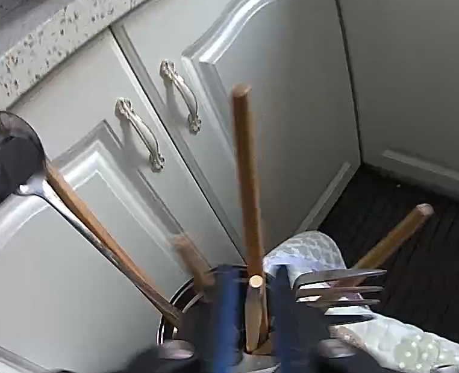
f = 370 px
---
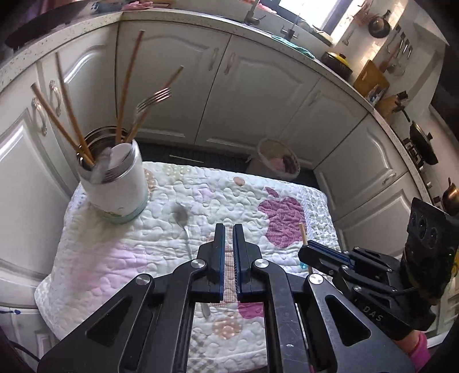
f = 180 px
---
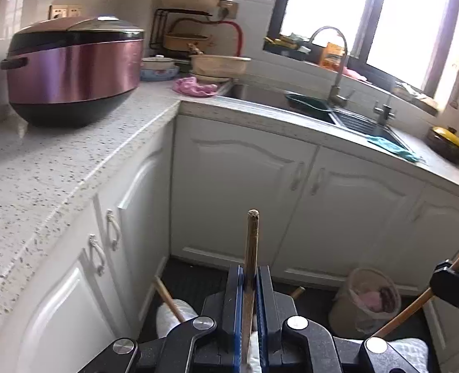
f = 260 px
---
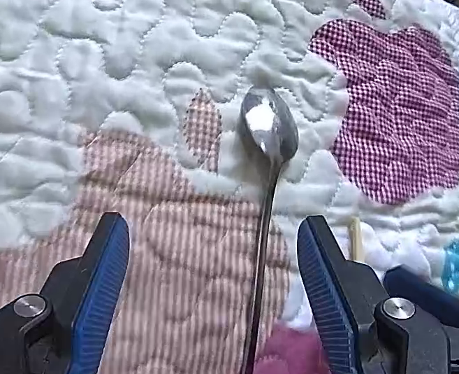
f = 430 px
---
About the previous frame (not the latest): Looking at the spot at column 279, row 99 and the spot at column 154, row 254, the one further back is the spot at column 279, row 99.
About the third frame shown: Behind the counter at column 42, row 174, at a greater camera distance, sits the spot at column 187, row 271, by 0.786m.
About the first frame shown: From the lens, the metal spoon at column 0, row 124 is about 0.161m away.
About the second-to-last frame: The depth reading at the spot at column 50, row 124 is 0.456m.
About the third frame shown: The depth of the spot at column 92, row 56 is 0.378m.
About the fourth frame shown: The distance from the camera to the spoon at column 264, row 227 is 0.187m.
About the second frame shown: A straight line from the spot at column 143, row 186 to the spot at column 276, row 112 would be 0.803m long.
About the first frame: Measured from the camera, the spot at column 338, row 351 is 0.077m away.
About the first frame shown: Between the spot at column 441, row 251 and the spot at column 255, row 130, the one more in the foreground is the spot at column 255, row 130.
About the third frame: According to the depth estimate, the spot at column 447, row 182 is 0.704m from the camera.
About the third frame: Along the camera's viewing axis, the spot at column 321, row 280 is 1.067m out.
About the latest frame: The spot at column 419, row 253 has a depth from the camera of 0.220m.
